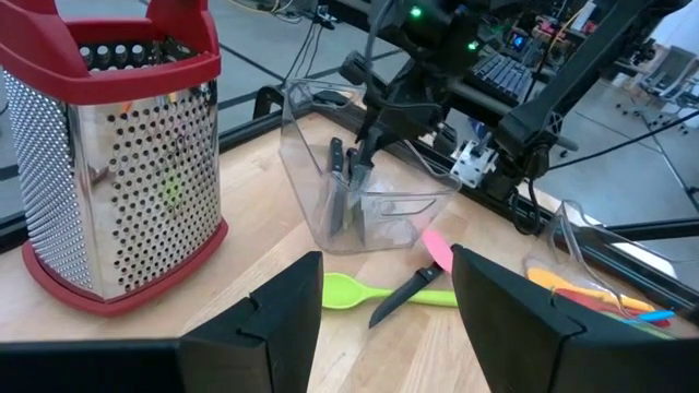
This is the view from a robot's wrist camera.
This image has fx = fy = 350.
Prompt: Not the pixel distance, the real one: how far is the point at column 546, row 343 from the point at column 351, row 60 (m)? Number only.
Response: 0.405

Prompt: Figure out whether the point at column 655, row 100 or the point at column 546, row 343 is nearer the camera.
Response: point at column 546, row 343

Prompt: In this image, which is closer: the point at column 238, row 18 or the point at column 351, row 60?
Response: point at column 351, row 60

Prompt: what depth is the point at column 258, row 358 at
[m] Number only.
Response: 0.056

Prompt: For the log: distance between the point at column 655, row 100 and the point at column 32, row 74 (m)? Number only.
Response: 6.274

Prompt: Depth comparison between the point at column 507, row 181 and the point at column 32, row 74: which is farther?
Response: point at column 507, row 181

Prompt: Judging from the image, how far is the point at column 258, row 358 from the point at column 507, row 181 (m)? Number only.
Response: 0.598

